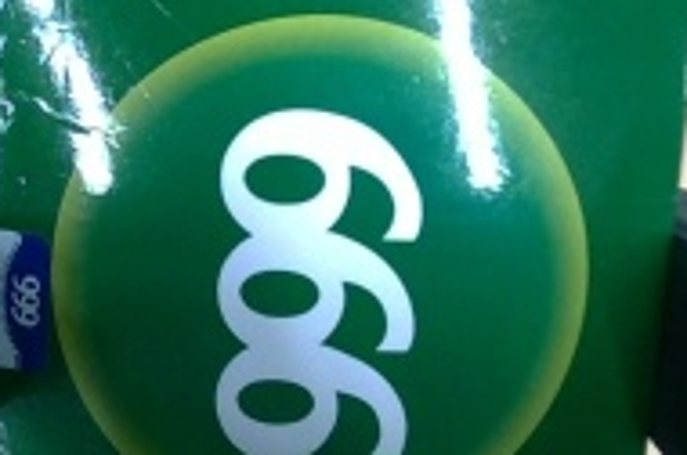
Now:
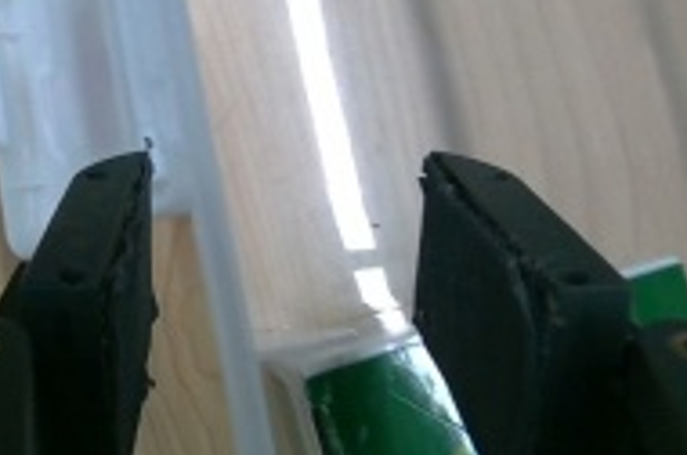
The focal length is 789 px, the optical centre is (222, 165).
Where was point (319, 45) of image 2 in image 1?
out of view
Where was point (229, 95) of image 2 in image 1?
out of view
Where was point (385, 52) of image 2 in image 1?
out of view
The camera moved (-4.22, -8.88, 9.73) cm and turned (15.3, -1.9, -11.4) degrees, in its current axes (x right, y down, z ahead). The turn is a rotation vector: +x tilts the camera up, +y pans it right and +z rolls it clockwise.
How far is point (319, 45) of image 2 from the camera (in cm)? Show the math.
In image 1: out of view, so can't triangulate
Depth ≈ 23.4 cm
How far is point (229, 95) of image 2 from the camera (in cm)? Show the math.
In image 1: out of view, so can't triangulate
Depth ≈ 23.0 cm
